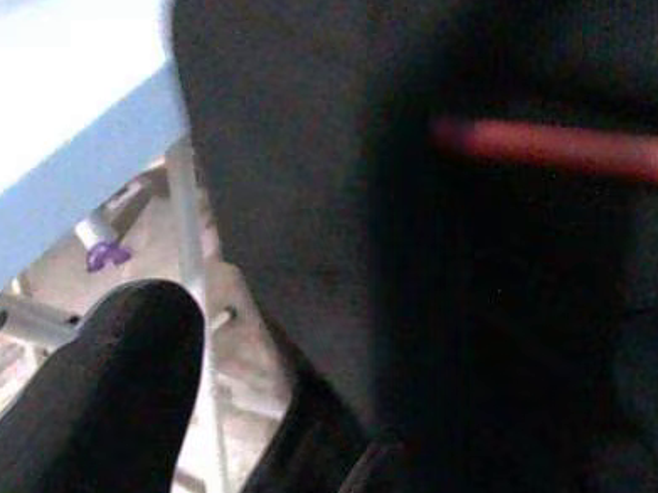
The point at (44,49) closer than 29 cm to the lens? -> No
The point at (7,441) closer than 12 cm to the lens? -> Yes
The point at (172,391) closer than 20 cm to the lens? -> Yes
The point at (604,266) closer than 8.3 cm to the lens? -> No
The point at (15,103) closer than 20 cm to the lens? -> No
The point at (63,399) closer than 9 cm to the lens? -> Yes
